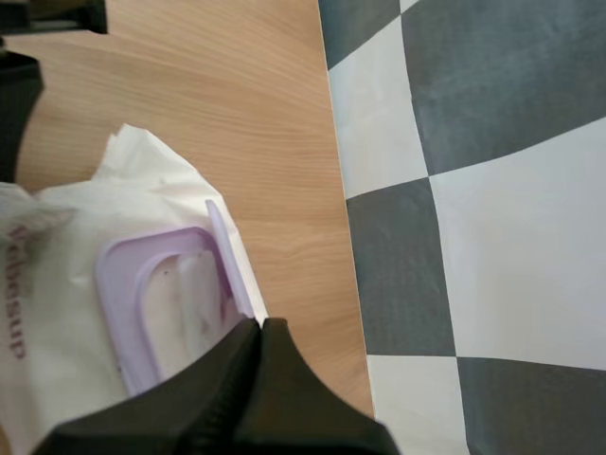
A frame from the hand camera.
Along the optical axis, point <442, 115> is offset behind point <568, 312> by 8.1 centimeters.
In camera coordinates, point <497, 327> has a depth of 27.7 centimeters.
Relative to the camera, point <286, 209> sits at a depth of 31.7 centimeters.
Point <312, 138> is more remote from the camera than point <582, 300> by 13.3 centimeters.
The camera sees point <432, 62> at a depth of 32.0 centimeters.
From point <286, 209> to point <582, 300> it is 21.9 centimeters.
